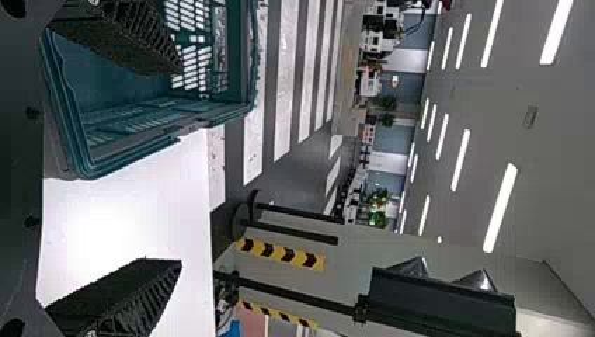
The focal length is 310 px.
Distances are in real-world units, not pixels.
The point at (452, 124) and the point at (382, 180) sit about 764 cm from each other.
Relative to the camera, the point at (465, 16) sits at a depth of 768 cm.
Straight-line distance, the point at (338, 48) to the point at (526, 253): 453 cm.
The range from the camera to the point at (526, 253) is 304 cm.
